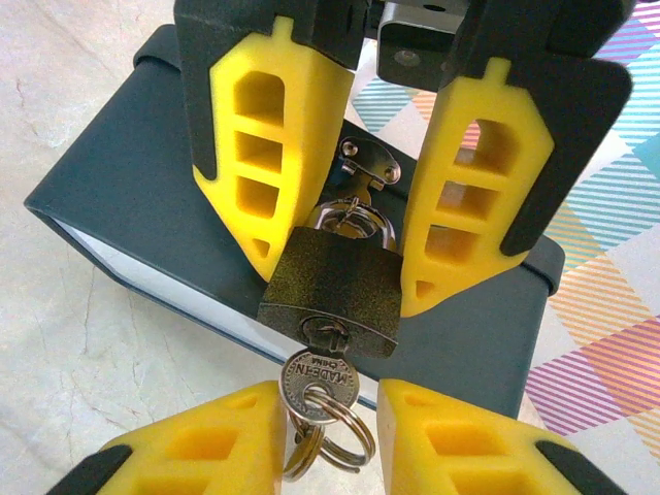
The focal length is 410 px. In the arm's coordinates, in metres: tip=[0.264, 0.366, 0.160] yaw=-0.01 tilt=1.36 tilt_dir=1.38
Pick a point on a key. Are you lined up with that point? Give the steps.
Key: pixel (322, 384)
Where the gripper would land, going straight down: (331, 401)
Gap right in the picture ≈ -0.005 m
Gap up in the picture ≈ 0.001 m
Picture right, in the arm's axes = (cos(yaw), sin(yaw)) = (cos(-0.01), sin(-0.01)) = (1.000, -0.010)
Picture up, in the arm's axes = (-sin(yaw), cos(yaw)) = (0.010, 1.000)
Move = gap right * picture right + gap up * picture up = -0.005 * (1.000, -0.010) + 0.001 * (0.010, 1.000) = (-0.005, 0.001) m
New position = tip + move = (0.264, 0.366) + (-0.005, 0.001) = (0.259, 0.367) m
Distance to move = sqrt((-0.005)^2 + 0.001^2) = 0.005 m
Lined up (within 0.02 m)? 0.005 < 0.02, so yes
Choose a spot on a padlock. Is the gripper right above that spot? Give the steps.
Padlock: pixel (330, 299)
Where the gripper would land, going straight down: (331, 401)
Gap right in the picture ≈ -0.013 m
Gap up in the picture ≈ 0.013 m
Picture right, in the arm's axes = (cos(yaw), sin(yaw)) = (cos(-0.01), sin(-0.01)) = (1.000, -0.010)
Picture up, in the arm's axes = (-sin(yaw), cos(yaw)) = (0.010, 1.000)
Move = gap right * picture right + gap up * picture up = -0.013 * (1.000, -0.010) + 0.013 * (0.010, 1.000) = (-0.013, 0.013) m
New position = tip + move = (0.264, 0.366) + (-0.013, 0.013) = (0.251, 0.379) m
Distance to move = sqrt((-0.013)^2 + 0.013^2) = 0.018 m
Lined up (within 0.02 m)? 0.018 < 0.02, so yes
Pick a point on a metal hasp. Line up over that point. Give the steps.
Metal hasp: pixel (369, 165)
Where the gripper would land, going straight down: (331, 401)
Gap right in the picture ≈ -0.006 m, after correcting for the viewing angle (in raw pixels, the point is right of the landing spot)
Gap up in the picture ≈ 0.064 m
Picture right, in the arm's axes = (cos(yaw), sin(yaw)) = (cos(-0.01), sin(-0.01)) = (1.000, -0.010)
Picture up, in the arm's axes = (-sin(yaw), cos(yaw)) = (0.010, 1.000)
Move = gap right * picture right + gap up * picture up = -0.006 * (1.000, -0.010) + 0.064 * (0.010, 1.000) = (-0.005, 0.064) m
New position = tip + move = (0.264, 0.366) + (-0.005, 0.064) = (0.259, 0.430) m
Distance to move = sqrt((-0.005)^2 + 0.064^2) = 0.064 m
Lined up before moving (within 0.02 m)? 0.064 >= 0.02, so no
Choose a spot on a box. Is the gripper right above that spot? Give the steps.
Box: pixel (134, 175)
Where the gripper would land, going straight down: (331, 401)
Gap right in the picture ≈ -0.060 m
Gap up in the picture ≈ 0.057 m
Picture right, in the arm's axes = (cos(yaw), sin(yaw)) = (cos(-0.01), sin(-0.01)) = (1.000, -0.010)
Picture up, in the arm's axes = (-sin(yaw), cos(yaw)) = (0.010, 1.000)
Move = gap right * picture right + gap up * picture up = -0.060 * (1.000, -0.010) + 0.057 * (0.010, 1.000) = (-0.059, 0.058) m
New position = tip + move = (0.264, 0.366) + (-0.059, 0.058) = (0.205, 0.424) m
Distance to move = sqrt((-0.059)^2 + 0.058^2) = 0.083 m
Lined up (within 0.02 m)? 0.083 >= 0.02, so no
